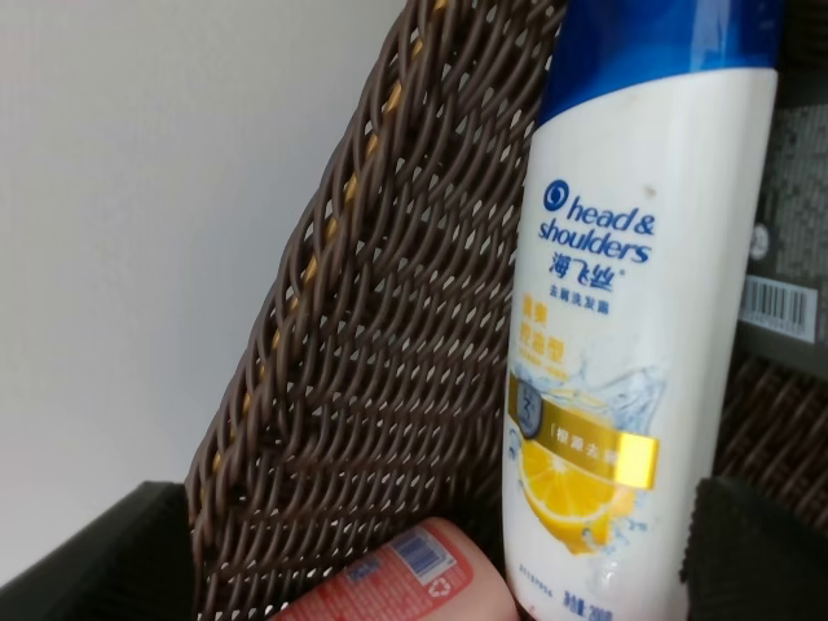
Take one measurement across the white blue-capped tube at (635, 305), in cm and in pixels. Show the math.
Real span ≈ 5.5 cm
Endpoints: (514, 285), (735, 323)
Apparent span = sqrt((735 - 514)^2 + (323 - 285)^2) = 224 px
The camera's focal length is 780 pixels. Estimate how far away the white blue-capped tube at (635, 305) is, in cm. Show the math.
Distance from the camera = focal length * real span / apparent span = 780 * 5.5 / 224 = 19.2 cm
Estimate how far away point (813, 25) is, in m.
0.17
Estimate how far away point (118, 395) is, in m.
0.26
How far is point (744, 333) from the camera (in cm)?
18.7
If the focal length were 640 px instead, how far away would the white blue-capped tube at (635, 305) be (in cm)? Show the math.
Distance from the camera = focal length * real span / apparent span = 640 * 5.5 / 224 = 15.7 cm
